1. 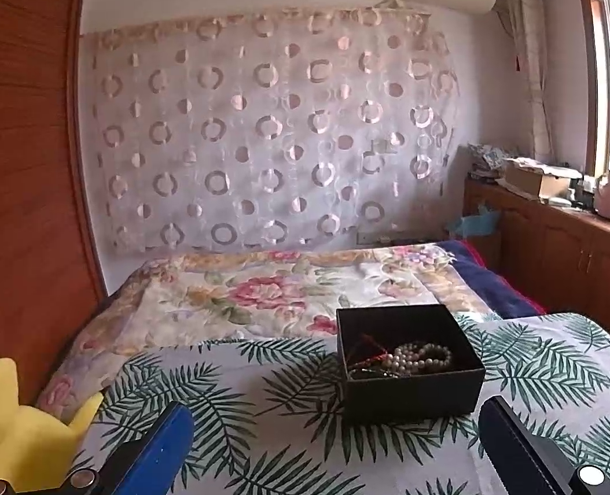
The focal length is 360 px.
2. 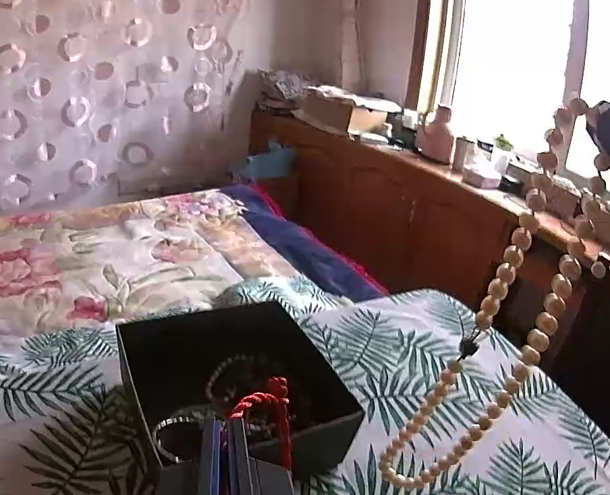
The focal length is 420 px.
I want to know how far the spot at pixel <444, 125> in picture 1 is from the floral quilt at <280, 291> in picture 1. around 1.61 meters
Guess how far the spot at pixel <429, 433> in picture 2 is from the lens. around 0.30 meters
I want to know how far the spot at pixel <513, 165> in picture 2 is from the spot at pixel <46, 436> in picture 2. around 1.78 meters
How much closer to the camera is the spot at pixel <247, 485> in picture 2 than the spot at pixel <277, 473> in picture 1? 0.17 meters
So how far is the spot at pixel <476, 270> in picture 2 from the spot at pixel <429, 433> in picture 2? around 1.19 meters
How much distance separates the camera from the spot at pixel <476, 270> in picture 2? around 1.38 meters
